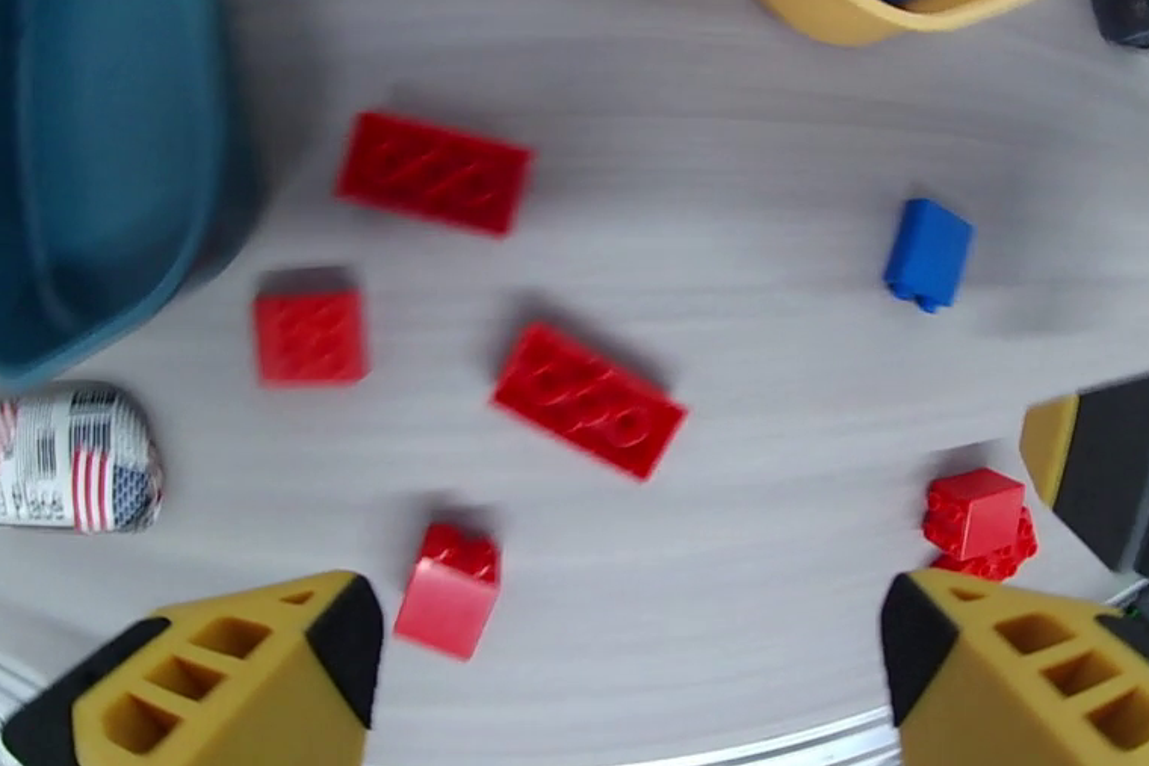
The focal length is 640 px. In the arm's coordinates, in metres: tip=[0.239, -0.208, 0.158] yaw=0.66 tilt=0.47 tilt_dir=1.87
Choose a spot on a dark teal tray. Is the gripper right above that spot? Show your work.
Dark teal tray: at (108, 129)
Going straight down, the gripper lands at: (550, 441)
Error right in the picture ≈ -0.200 m
Error up in the picture ≈ 0.125 m
Picture right, in the arm's axes = (cos(yaw), sin(yaw)) = (cos(0.66), sin(0.66)) = (0.790, 0.613)
Picture up, in the arm's axes = (-sin(yaw), cos(yaw)) = (-0.613, 0.790)
Move = error right × picture right + error up × picture up = -0.200 × (0.790, 0.613) + 0.125 × (-0.613, 0.790) = (-0.235, -0.024) m
Target = tip + move = (0.239, -0.208) + (-0.235, -0.024) = (0.004, -0.232) m
Length of the move = √((-0.235)² + (-0.024)²) = 0.236 m
Lined up (within 0.02 m)? 0.236 ≥ 0.02, so no
